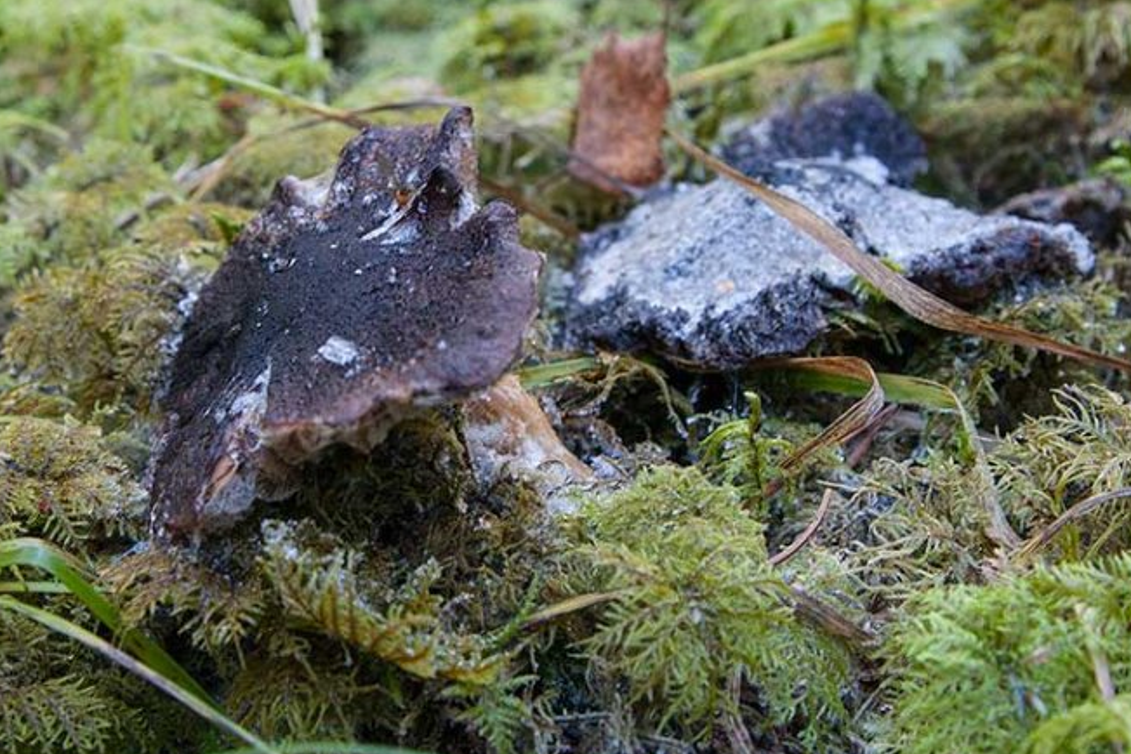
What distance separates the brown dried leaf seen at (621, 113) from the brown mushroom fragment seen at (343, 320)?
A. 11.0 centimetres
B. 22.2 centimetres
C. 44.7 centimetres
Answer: A
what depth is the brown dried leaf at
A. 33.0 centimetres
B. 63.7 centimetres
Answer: A
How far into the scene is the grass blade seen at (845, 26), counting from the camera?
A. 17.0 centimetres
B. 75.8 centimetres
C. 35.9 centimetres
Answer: C
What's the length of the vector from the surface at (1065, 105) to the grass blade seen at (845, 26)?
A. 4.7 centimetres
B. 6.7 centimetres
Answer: A
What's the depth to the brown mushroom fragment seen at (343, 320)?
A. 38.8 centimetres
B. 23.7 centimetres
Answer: B
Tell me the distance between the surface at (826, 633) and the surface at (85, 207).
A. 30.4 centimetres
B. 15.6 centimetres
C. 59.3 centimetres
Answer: B
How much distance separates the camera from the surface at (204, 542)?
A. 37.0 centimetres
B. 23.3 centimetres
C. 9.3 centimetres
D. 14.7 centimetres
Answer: B
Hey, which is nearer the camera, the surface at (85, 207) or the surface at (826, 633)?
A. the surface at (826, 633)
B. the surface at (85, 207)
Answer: A
